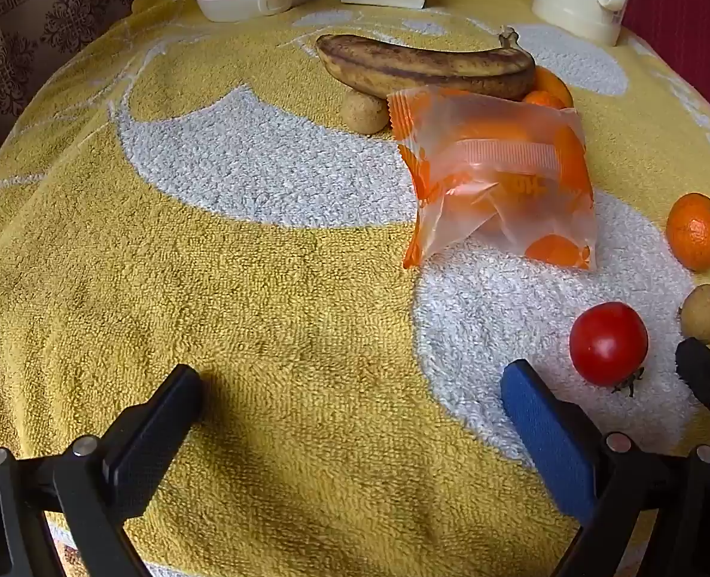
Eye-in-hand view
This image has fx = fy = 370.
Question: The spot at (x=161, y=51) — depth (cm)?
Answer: 24.0

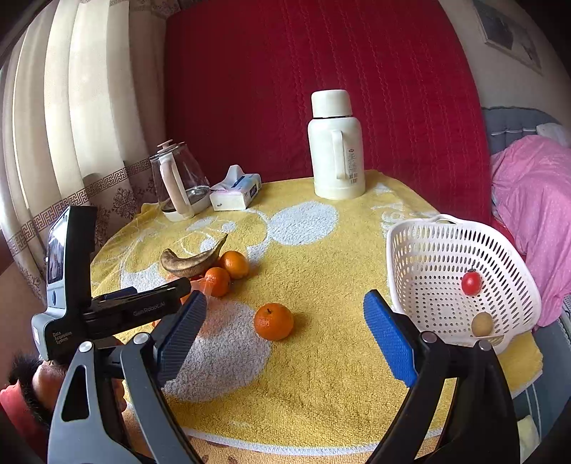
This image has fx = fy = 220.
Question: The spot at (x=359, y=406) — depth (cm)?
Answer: 13.1

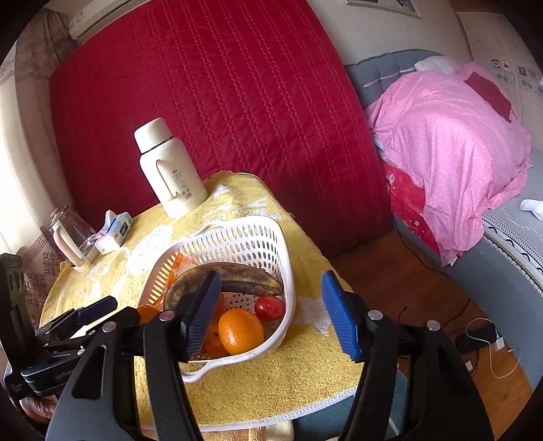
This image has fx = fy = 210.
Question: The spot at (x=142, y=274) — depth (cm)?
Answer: 33.9

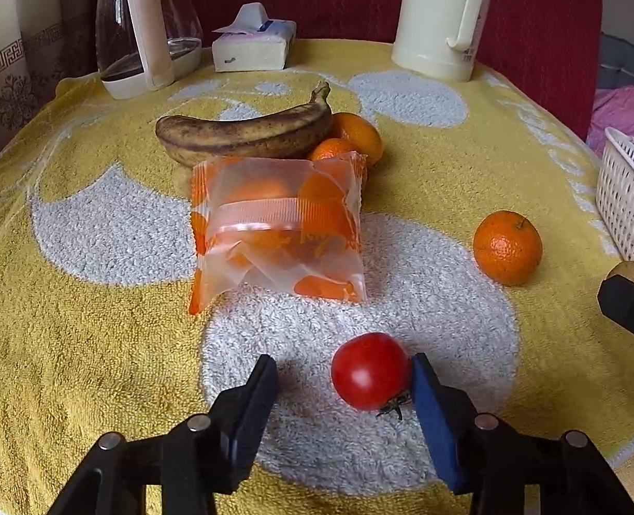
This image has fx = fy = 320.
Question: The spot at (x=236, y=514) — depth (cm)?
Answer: 8.3

